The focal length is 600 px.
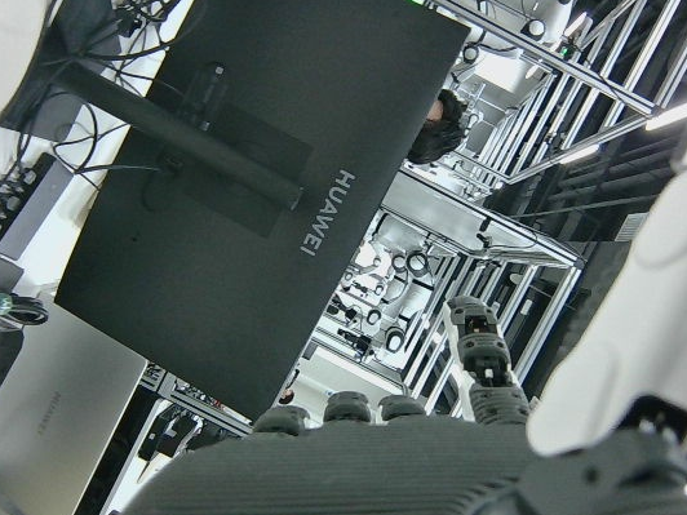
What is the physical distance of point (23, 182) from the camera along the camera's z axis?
0.76 metres

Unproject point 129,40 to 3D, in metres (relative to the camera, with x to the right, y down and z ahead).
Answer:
(-0.279, -0.283, 0.797)

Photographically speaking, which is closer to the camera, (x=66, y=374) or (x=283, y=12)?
(x=283, y=12)

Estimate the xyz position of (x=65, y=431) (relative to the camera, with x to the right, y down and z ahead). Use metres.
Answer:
(-0.419, 0.263, 0.909)

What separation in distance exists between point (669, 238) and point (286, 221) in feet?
2.09

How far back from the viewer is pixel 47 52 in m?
0.62

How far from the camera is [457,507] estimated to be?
0.08m

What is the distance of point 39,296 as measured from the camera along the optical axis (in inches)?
36.84

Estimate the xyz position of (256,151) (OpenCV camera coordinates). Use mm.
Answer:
(-102, -124, 709)

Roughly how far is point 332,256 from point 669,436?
24.80 inches

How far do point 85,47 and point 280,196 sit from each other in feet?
0.89

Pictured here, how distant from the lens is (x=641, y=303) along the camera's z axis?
0.07 m

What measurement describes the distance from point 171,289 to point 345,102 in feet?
1.00

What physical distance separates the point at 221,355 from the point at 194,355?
1.37 inches

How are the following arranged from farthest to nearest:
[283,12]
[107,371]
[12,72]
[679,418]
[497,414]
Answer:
[107,371], [283,12], [12,72], [497,414], [679,418]

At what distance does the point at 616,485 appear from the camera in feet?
0.22

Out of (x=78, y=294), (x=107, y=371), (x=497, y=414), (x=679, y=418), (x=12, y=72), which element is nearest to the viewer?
(x=679, y=418)

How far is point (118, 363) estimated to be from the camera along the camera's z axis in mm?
875

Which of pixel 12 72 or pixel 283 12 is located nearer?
pixel 12 72

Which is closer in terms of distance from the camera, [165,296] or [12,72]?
[12,72]

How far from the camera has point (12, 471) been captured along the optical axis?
95.4 cm

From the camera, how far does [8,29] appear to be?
1.650ft

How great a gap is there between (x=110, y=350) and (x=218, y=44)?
1.518 feet
